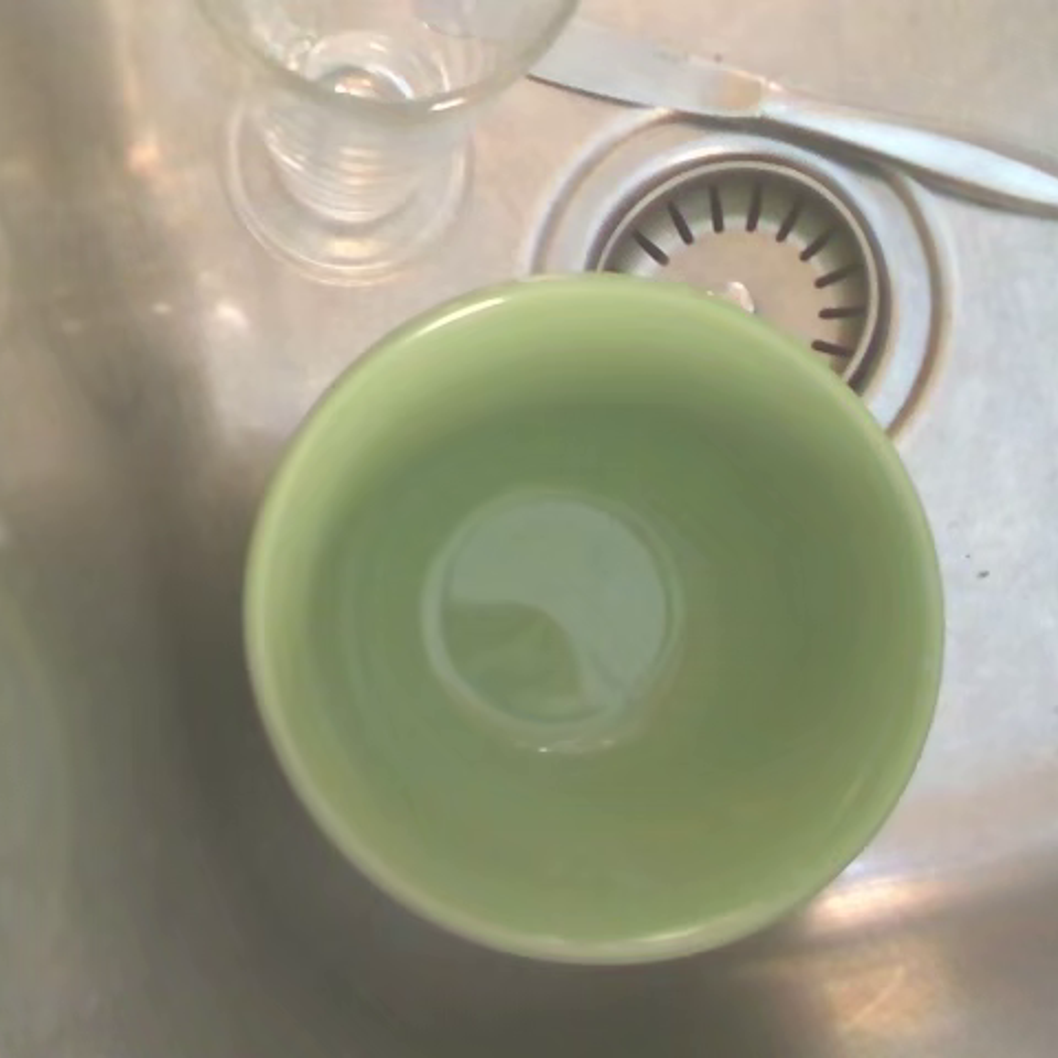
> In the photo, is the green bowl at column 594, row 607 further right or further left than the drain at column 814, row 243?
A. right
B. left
B.
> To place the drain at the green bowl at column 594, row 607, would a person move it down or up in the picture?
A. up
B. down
B.
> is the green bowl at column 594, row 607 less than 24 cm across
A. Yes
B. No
A.
